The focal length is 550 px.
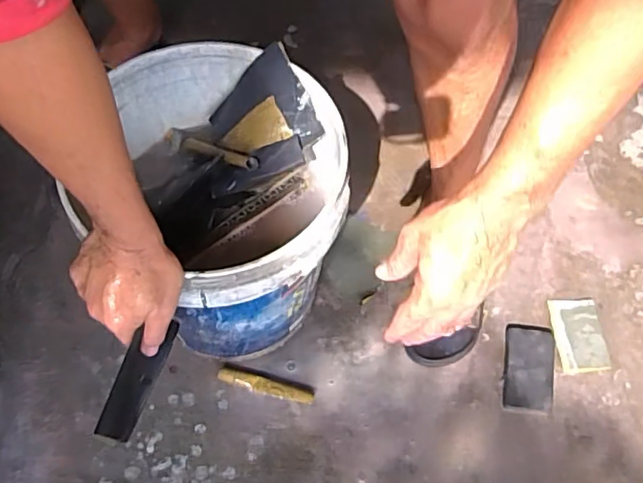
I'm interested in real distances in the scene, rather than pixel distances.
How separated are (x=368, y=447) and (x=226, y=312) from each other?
29.4cm

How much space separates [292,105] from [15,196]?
53.7cm

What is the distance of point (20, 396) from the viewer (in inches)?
29.90

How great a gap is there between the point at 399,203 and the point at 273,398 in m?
0.40

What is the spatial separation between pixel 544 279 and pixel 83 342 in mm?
721

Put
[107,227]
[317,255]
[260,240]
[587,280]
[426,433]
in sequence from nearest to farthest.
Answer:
[107,227], [317,255], [260,240], [426,433], [587,280]

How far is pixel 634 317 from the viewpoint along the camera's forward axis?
876 mm

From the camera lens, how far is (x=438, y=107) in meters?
0.63

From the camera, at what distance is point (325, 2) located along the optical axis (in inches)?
47.31

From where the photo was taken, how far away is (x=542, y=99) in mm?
376

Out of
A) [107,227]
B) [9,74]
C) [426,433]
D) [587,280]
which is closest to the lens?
[9,74]

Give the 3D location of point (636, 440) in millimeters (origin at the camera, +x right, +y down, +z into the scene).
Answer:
(447, 284, 776)

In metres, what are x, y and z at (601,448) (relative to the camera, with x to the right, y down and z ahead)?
(0.394, 0.294, 0.769)

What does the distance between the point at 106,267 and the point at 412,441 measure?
19.29 inches

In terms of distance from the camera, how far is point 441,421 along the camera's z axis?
77.5 centimetres

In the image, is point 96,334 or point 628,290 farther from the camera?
point 628,290

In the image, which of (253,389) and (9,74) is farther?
(253,389)

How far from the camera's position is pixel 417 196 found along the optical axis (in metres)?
0.97

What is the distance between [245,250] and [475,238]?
0.32 meters

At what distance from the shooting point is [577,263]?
917 mm

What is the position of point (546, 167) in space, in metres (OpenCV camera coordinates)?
(0.151, -0.047, 0.391)

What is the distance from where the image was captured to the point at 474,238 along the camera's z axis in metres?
0.42
